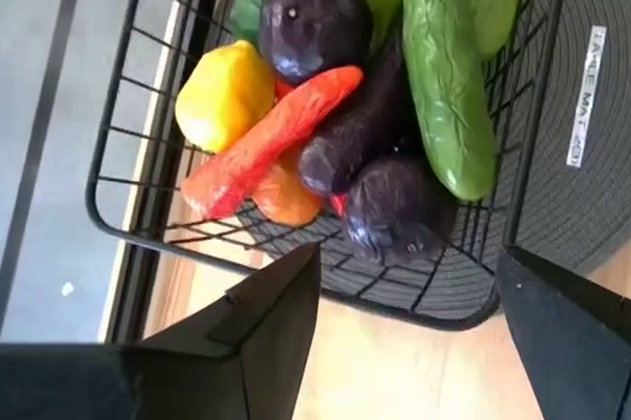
To protect a centred gripper from the cucumber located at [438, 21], on which side should a bumper pad go, left or right?
Right.
Could a small rightward step, from the camera's view, help line the gripper up with the dark eggplant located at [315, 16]?
No.
To make the long red-orange pepper located at [226, 177] bump the cucumber by a sideways shove, should the shove go leftward or rightward, as the camera sees it?
Rightward.
